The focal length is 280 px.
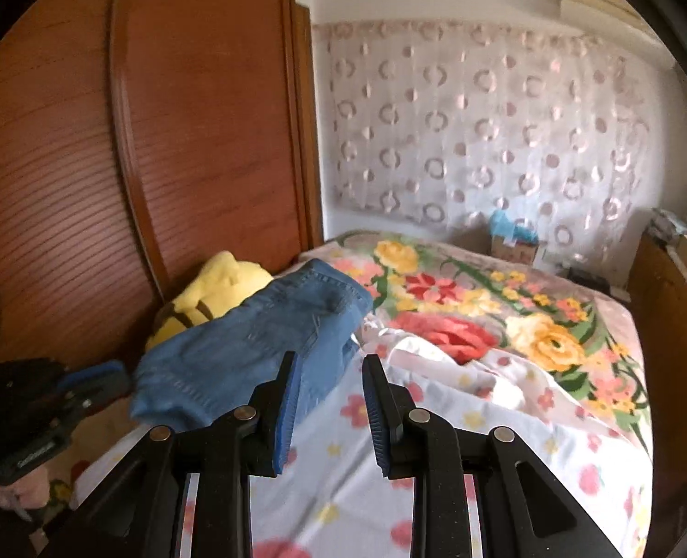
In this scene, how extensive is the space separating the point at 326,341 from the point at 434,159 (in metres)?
1.749

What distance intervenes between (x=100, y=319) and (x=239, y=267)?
0.443 m

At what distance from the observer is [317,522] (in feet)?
0.672

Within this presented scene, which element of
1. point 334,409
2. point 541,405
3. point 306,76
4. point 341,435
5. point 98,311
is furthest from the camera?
point 306,76

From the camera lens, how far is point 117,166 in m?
0.520

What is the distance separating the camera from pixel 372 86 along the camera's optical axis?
1613 millimetres

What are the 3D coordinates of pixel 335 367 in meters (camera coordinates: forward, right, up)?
(0.327, -0.009, -0.105)

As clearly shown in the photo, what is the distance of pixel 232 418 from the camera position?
0.217 feet

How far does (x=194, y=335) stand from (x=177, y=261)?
0.520 meters

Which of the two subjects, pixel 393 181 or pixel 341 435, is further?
pixel 393 181

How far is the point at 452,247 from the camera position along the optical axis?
4.210 ft

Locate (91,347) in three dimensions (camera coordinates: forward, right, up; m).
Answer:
(0.539, -0.696, -0.187)

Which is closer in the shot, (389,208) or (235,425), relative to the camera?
(235,425)

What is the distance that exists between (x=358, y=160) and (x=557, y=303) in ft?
5.289

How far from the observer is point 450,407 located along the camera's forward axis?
31.9 cm

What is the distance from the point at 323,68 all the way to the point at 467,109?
1066mm

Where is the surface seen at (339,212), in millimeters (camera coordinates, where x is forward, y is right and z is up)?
(2272, -33, 540)

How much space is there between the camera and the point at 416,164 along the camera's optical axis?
5.820ft

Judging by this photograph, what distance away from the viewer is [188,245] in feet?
2.494

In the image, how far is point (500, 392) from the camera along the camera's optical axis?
49.8 centimetres

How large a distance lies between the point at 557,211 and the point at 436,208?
86.4 cm

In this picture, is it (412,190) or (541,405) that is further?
(412,190)

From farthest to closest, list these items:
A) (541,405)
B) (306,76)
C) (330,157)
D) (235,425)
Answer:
1. (330,157)
2. (306,76)
3. (541,405)
4. (235,425)
